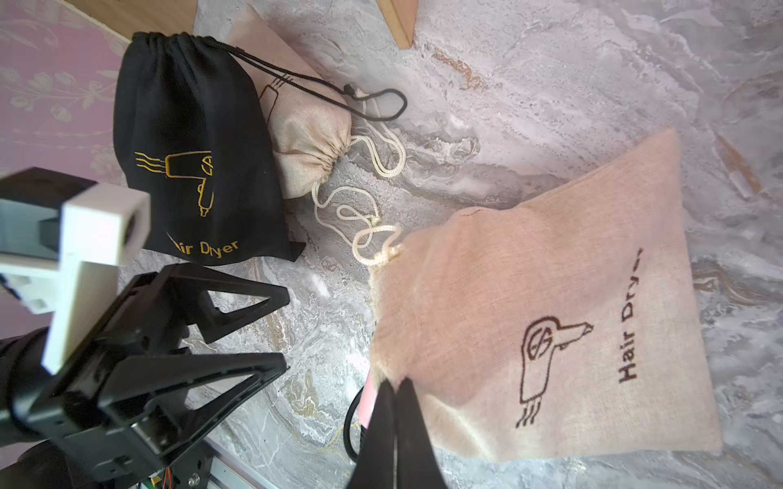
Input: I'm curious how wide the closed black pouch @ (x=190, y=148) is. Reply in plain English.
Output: The breadth of the closed black pouch @ (x=190, y=148) is about 13.7 cm.
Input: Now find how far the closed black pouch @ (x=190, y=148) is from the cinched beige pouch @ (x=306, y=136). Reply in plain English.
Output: The cinched beige pouch @ (x=306, y=136) and the closed black pouch @ (x=190, y=148) are 10.7 cm apart.
